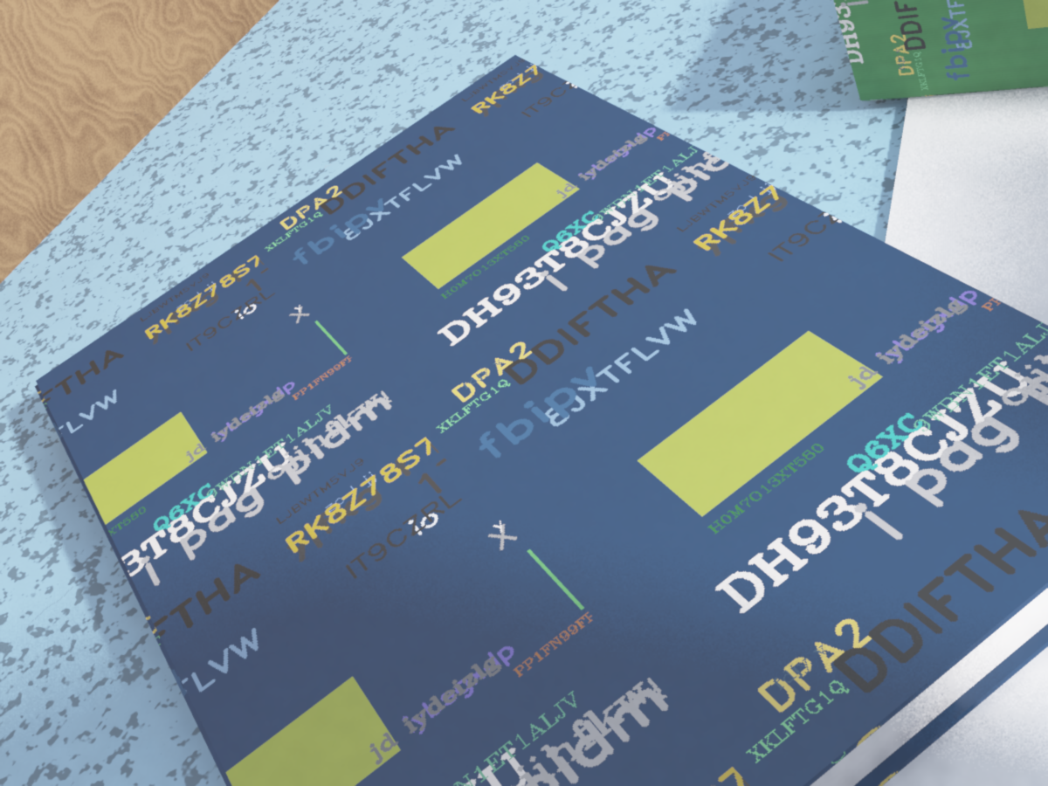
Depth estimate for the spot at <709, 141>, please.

12 in

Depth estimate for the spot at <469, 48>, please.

15 in

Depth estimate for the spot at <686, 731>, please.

7 in

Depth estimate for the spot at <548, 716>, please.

7 in

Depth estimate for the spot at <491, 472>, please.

9 in

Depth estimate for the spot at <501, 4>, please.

15 in

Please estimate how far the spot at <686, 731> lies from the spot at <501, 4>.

10 in

